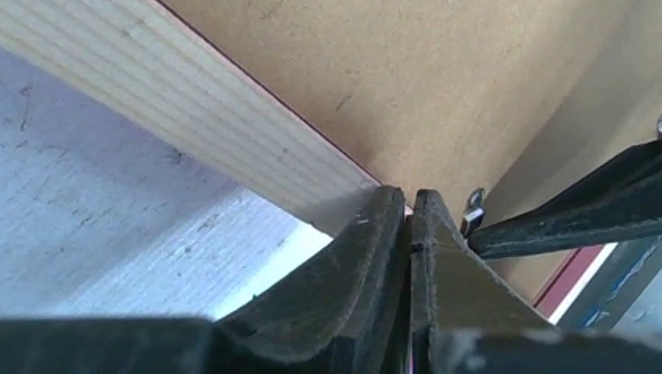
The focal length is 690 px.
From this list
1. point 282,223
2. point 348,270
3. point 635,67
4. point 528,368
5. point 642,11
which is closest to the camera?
point 528,368

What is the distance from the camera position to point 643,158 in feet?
0.649

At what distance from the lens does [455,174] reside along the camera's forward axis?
0.624 feet

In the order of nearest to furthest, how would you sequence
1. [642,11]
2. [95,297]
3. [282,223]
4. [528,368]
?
[528,368]
[95,297]
[282,223]
[642,11]

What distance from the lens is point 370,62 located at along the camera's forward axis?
0.142m

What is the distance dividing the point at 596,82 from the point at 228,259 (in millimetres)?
133

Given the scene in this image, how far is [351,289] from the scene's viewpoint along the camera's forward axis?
0.296 feet

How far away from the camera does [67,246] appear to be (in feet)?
0.431

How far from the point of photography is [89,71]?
3.80 inches

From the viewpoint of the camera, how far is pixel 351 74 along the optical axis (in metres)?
0.140

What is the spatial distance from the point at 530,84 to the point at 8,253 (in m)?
0.133

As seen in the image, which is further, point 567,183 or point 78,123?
point 567,183

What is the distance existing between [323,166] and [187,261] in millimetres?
38

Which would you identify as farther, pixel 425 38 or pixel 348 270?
pixel 425 38

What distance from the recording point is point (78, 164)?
0.122 m

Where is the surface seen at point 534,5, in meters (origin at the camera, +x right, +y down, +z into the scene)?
(0.052, -0.047, 0.167)

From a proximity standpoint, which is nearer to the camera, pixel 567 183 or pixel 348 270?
pixel 348 270

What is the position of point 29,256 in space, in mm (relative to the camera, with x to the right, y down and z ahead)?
(-51, 11, 127)

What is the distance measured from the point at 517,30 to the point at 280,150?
0.251 feet

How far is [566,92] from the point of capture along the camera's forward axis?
205 mm

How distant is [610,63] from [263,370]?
0.203 metres

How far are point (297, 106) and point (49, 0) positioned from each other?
0.185 ft

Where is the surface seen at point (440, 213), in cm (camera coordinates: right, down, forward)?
(2.0, 0.5, 12.5)
